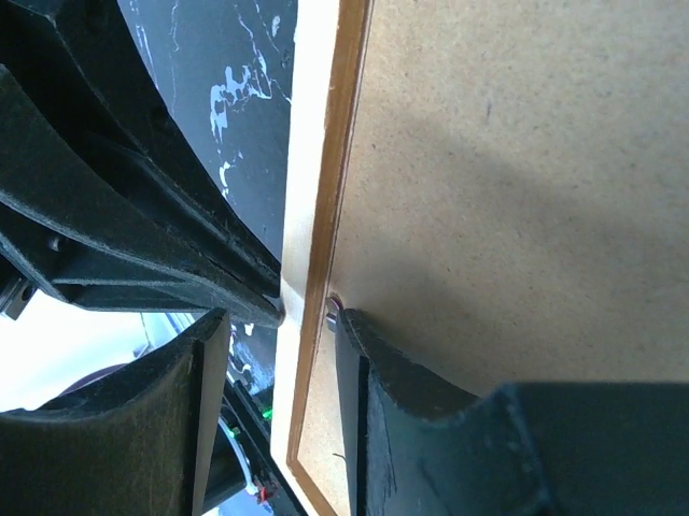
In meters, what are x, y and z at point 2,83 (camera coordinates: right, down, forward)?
(-0.070, -0.036, 0.089)

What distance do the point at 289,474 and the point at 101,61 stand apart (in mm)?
215

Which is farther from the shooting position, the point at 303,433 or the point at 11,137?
the point at 303,433

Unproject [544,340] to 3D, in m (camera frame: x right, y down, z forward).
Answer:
(0.039, 0.016, 0.096)

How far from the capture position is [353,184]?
0.402 ft

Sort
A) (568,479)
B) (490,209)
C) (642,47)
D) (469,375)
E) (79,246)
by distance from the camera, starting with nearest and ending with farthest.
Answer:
1. (568,479)
2. (642,47)
3. (490,209)
4. (469,375)
5. (79,246)

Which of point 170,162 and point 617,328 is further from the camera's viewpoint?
point 170,162

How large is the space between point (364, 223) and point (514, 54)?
58mm

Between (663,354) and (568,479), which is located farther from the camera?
(663,354)

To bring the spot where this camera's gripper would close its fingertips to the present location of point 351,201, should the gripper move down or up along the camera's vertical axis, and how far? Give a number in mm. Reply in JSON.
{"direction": "up", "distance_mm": 34}

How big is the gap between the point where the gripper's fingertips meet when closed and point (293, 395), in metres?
0.064

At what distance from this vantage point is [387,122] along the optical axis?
4.13 inches

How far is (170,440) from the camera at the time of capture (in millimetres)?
79

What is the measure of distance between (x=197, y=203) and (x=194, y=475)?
0.079 meters

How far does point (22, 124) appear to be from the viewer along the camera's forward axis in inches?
3.78

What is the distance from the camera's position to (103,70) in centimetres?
11.3

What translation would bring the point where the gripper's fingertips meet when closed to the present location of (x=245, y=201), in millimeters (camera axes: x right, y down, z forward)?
(-25, -45, 64)

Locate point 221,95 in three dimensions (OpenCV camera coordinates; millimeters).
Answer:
(-52, -69, 194)

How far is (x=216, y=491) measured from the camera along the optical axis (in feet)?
1.132

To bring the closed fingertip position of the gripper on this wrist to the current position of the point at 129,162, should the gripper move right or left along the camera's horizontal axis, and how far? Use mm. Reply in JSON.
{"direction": "left", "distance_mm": 41}

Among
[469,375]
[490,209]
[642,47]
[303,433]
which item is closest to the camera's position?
[642,47]

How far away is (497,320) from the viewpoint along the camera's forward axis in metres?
0.103

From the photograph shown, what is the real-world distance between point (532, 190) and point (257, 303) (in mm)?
102

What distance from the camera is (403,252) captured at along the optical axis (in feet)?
0.388

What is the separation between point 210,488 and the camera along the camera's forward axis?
0.341 m

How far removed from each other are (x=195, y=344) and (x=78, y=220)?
0.151ft

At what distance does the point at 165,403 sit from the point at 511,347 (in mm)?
71
